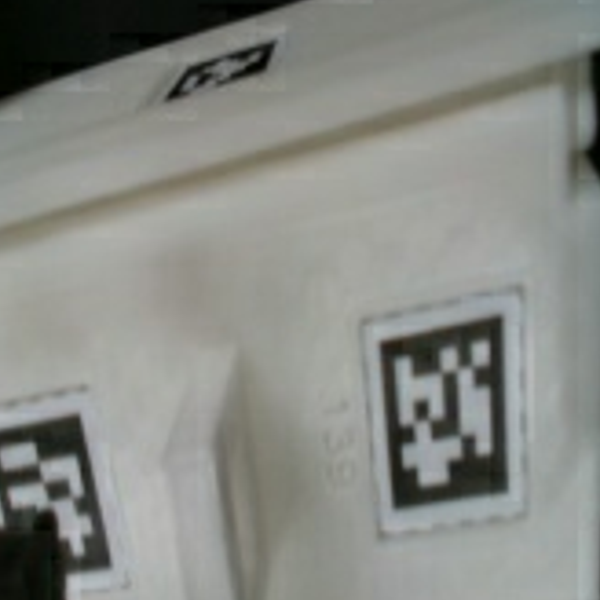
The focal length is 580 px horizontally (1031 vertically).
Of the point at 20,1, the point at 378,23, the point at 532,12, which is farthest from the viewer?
the point at 20,1

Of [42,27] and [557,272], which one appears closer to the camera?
[557,272]

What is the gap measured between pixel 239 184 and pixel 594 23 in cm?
5.3

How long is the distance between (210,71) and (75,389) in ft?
0.14

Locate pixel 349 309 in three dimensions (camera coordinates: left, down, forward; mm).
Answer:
(-8, 1, 94)

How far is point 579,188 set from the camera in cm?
8.6

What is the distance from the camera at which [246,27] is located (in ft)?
0.43

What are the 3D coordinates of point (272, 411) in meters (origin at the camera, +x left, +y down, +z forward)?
(0.005, 0.011, 0.100)

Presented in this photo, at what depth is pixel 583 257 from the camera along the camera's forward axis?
8.8 centimetres

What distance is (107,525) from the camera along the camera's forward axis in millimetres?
110

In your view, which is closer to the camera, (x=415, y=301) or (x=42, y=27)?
(x=415, y=301)

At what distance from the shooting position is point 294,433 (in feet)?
0.33

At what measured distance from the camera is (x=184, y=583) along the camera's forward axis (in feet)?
0.29

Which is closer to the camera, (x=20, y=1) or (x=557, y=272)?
(x=557, y=272)

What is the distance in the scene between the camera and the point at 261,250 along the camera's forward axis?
0.304 ft

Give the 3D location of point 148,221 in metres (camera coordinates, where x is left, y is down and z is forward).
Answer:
(0.024, -0.007, 0.093)

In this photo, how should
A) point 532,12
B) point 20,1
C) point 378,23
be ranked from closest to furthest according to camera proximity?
1. point 532,12
2. point 378,23
3. point 20,1

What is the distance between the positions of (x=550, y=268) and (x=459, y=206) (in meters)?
0.02

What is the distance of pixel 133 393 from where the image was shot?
10.2cm

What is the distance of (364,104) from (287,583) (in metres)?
0.05

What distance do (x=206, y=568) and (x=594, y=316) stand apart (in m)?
0.06

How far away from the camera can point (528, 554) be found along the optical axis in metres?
0.10

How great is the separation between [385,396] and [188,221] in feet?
0.12
